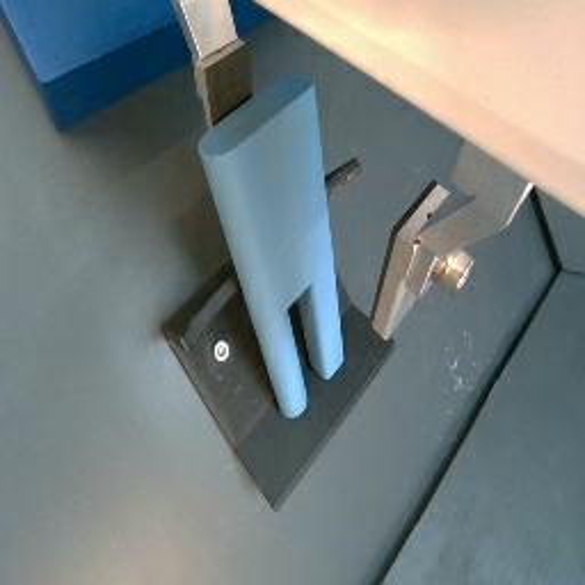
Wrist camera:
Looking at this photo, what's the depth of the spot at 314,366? 9.8 inches
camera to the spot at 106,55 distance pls 6.7 inches
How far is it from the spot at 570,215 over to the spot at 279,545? 15.2 inches
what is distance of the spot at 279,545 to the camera 10.0 inches
